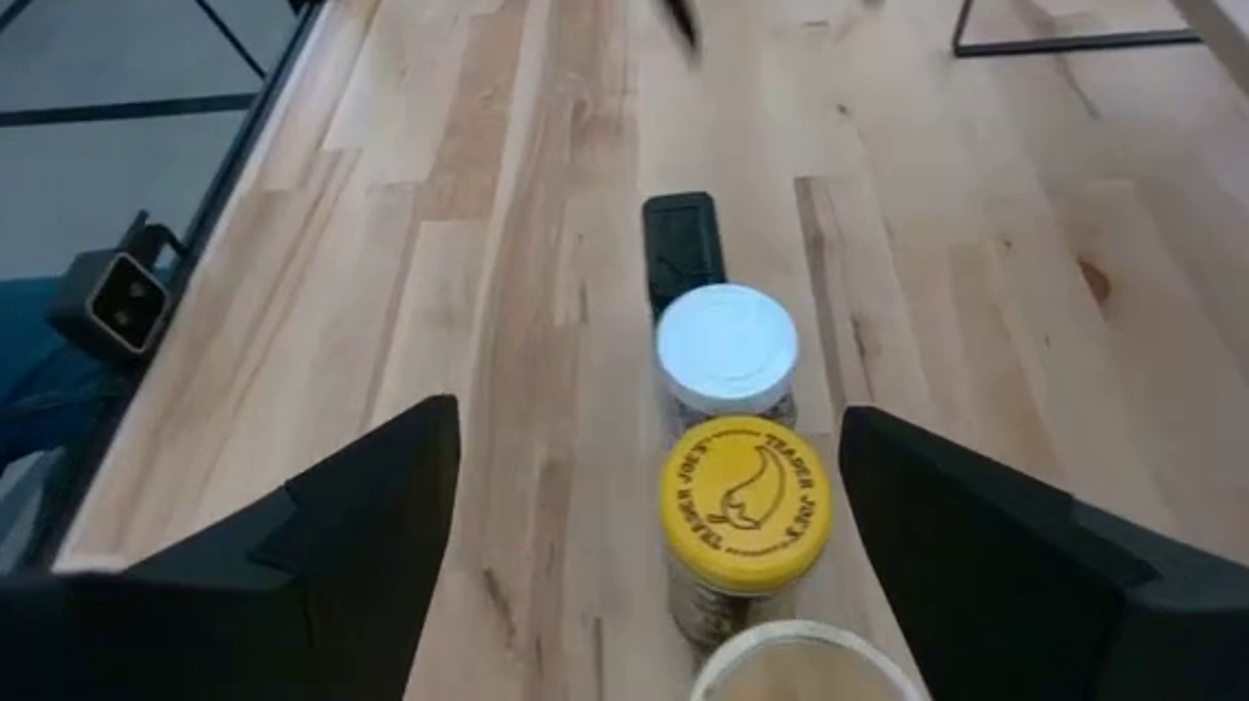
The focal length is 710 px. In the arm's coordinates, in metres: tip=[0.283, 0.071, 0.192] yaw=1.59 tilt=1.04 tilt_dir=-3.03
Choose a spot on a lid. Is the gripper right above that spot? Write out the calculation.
Lid: pixel (744, 499)
Spot straight below the gripper: (700, 693)
Gap right in the picture ≈ 0.019 m
Gap up in the picture ≈ 0.028 m
Picture right, in the arm's axes = (cos(yaw), sin(yaw)) = (cos(1.59), sin(1.59)) = (-0.019, 1.000)
Picture up, in the arm's axes = (-sin(yaw), cos(yaw)) = (-1.000, -0.019)
Move = gap right * picture right + gap up * picture up = 0.019 * (-0.019, 1.000) + 0.028 * (-1.000, -0.019) = (-0.028, 0.018) m
New position = tip + move = (0.283, 0.071) + (-0.028, 0.018) = (0.255, 0.089) m
Length of the move = sqrt((-0.028)^2 + 0.018^2) = 0.033 m
Lined up (within 0.02 m)? 0.033 >= 0.02, so no
